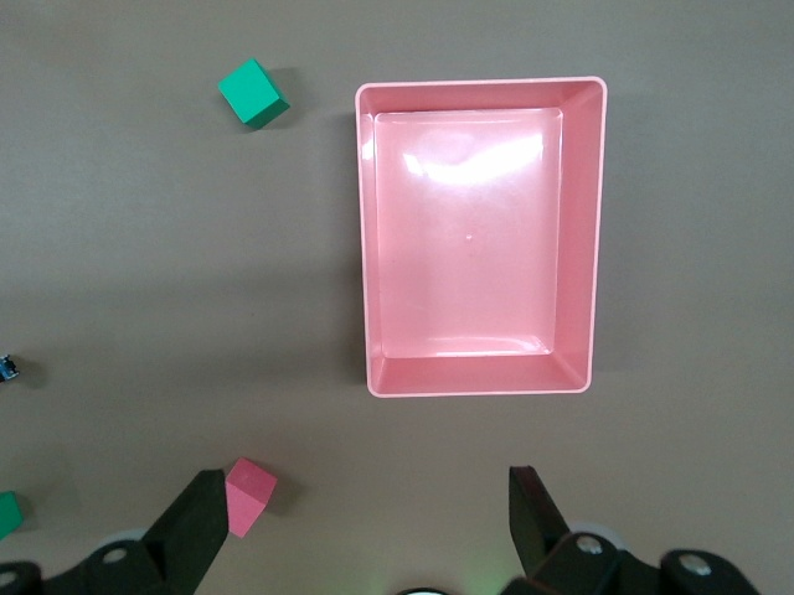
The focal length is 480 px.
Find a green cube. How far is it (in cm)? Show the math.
Position in the image: (249, 89)
Opposite edges: (233, 110), (272, 81)
Size in pixels = sqrt((272 - 233)^2 + (110 - 81)^2) = 49 px
Real size ≈ 5.2 cm
Depth = focal length * real size / size in pixels = 480 * 5.2 / 49 = 50.9 cm
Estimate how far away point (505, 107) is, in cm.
53.9
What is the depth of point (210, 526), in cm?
13.6
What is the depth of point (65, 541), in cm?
68.1
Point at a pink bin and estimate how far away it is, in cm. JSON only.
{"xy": [480, 170], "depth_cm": 56.5}
